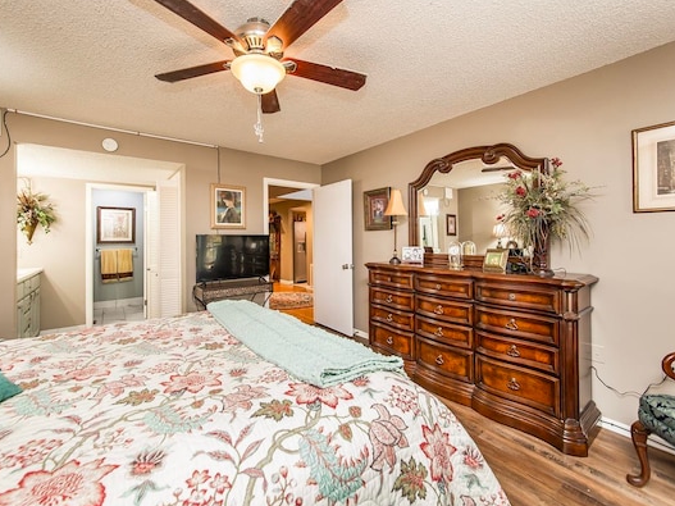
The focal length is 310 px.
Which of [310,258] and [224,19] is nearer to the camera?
[224,19]

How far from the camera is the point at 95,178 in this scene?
427cm

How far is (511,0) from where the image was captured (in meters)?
1.55

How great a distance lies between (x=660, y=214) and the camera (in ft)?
6.64

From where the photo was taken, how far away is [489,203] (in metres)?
2.79

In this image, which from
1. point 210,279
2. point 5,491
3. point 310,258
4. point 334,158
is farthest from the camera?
point 310,258

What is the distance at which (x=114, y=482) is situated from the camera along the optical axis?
643 millimetres

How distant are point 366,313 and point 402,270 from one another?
123cm

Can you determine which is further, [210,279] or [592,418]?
[210,279]

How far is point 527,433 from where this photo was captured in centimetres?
214

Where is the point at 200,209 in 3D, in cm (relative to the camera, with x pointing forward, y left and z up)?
(360, 166, 53)

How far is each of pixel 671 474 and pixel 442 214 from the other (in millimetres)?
2251

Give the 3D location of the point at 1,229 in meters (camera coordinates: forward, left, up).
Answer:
(2.48, 2.91, 0.20)

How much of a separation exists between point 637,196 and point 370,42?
76.5 inches

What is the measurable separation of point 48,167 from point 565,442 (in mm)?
5663

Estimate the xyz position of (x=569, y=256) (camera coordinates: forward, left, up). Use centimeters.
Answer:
(241, -171, -3)

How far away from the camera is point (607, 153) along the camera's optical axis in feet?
7.22

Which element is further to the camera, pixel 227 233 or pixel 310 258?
pixel 310 258

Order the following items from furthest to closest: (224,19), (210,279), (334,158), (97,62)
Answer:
(334,158) > (210,279) > (97,62) > (224,19)

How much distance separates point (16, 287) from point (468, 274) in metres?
3.85

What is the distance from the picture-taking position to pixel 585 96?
2.27m

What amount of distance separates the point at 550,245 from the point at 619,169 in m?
0.63

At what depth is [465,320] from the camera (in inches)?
97.1
